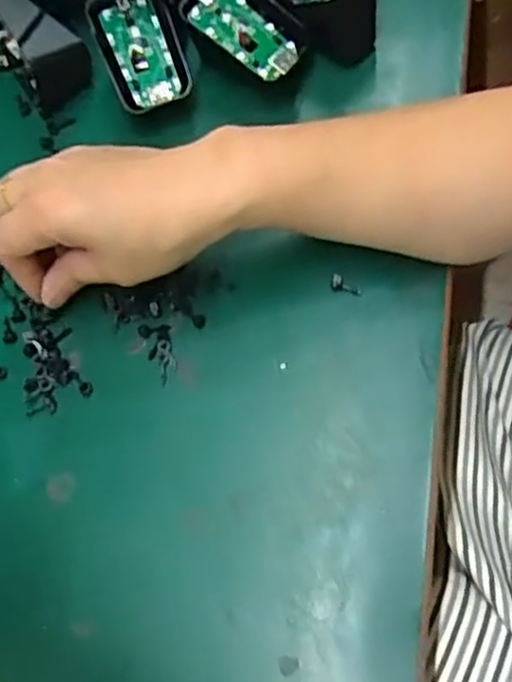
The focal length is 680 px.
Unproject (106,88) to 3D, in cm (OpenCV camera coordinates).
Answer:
(-8.9, -15.0, 47.4)

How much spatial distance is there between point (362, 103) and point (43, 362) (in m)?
0.246

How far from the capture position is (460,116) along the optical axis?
344 millimetres

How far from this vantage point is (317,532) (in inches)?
12.89

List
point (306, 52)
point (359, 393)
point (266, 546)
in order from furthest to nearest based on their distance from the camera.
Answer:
point (306, 52) > point (359, 393) > point (266, 546)

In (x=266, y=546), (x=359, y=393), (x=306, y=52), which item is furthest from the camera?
(x=306, y=52)

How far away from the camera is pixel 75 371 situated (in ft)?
1.277

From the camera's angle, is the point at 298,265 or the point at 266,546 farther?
the point at 298,265

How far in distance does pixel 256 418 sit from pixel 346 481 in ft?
0.200

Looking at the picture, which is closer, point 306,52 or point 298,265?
point 298,265

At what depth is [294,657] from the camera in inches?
11.93

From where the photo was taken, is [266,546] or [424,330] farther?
[424,330]

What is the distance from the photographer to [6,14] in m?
0.453

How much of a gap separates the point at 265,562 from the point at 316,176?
7.31 inches

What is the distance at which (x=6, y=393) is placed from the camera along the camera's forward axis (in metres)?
0.392

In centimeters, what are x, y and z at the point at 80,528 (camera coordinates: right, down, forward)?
(-9.0, 9.9, 35.4)

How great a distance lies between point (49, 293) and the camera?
15.40 inches

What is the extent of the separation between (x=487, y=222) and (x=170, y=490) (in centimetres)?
21.3

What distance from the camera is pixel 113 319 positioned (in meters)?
0.400

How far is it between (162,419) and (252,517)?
74 millimetres

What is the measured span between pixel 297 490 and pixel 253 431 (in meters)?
0.041

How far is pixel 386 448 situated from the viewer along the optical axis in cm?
34.7

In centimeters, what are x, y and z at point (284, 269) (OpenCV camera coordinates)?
(1.8, -3.6, 39.0)
